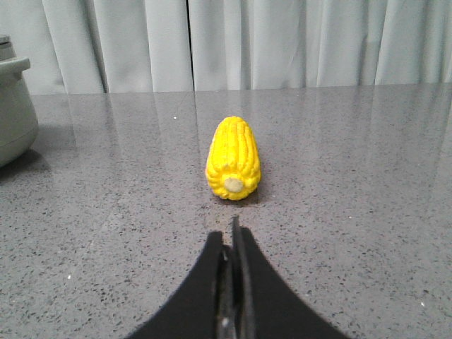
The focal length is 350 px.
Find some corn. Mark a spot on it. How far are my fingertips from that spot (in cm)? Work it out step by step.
Where the fingertips would meet: at (232, 256), depth ≈ 11.7 cm
Corn: at (233, 159), depth ≈ 30.7 cm
Ahead = object depth - fingertip depth = 30.7 - 11.7 = 19.0 cm
Right of the fingertips ≈ 0.5 cm
Down from the fingertips ≈ -3.4 cm
Distance = √(ahead² + right² + down²) = √(19.0² + 0.5² + (-3.4)²) = 19.3 cm
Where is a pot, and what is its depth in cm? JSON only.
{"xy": [14, 106], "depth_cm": 39.0}
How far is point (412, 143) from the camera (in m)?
0.441
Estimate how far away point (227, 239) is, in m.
0.104
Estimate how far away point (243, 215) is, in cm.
30.3
